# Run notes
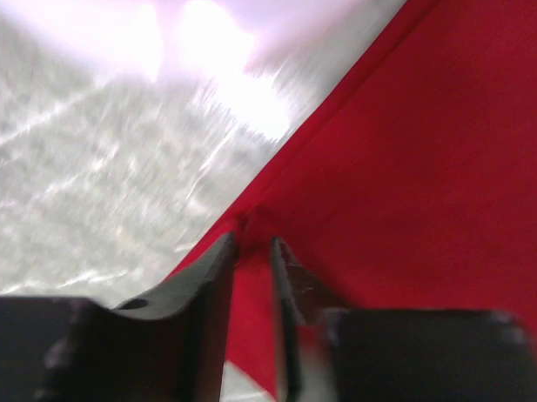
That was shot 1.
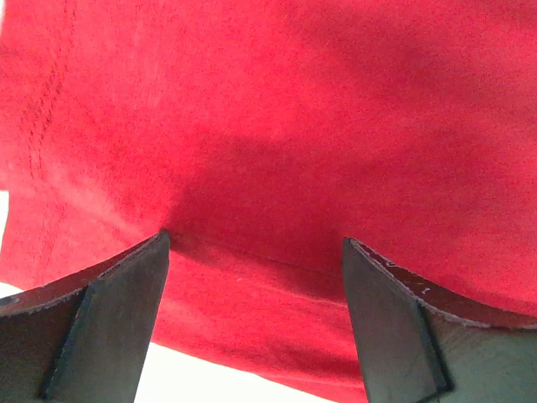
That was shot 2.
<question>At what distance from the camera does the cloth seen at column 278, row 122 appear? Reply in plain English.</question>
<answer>The z-distance from the camera to the cloth seen at column 278, row 122 is 0.139 metres.</answer>
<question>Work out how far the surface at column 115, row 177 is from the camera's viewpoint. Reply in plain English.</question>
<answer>From the lens, the surface at column 115, row 177 is about 0.151 metres away.</answer>
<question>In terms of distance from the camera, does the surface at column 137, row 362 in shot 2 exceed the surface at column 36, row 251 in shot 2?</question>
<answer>no</answer>
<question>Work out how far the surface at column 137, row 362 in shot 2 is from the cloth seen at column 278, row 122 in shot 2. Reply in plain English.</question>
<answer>The cloth seen at column 278, row 122 in shot 2 lies at a distance from the surface at column 137, row 362 in shot 2 of about 0.103 metres.</answer>
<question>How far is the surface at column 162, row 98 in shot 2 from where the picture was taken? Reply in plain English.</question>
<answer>The z-distance from the camera to the surface at column 162, row 98 in shot 2 is 0.140 metres.</answer>
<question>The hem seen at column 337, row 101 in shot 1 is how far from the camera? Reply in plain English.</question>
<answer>Looking through the camera, the hem seen at column 337, row 101 in shot 1 is about 0.144 metres away.</answer>
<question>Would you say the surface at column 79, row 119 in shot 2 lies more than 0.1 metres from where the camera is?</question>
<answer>yes</answer>
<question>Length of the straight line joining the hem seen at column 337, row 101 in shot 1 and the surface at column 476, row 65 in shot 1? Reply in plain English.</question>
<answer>The distance of the hem seen at column 337, row 101 in shot 1 from the surface at column 476, row 65 in shot 1 is about 0.052 metres.</answer>
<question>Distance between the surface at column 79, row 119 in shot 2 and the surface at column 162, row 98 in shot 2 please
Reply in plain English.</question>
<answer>The real-world distance between the surface at column 79, row 119 in shot 2 and the surface at column 162, row 98 in shot 2 is approximately 0.037 metres.</answer>
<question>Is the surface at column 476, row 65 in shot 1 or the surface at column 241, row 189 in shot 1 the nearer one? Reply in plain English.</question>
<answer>Of the surface at column 241, row 189 in shot 1 and the surface at column 476, row 65 in shot 1, the one nearer the lens is the surface at column 476, row 65 in shot 1.</answer>
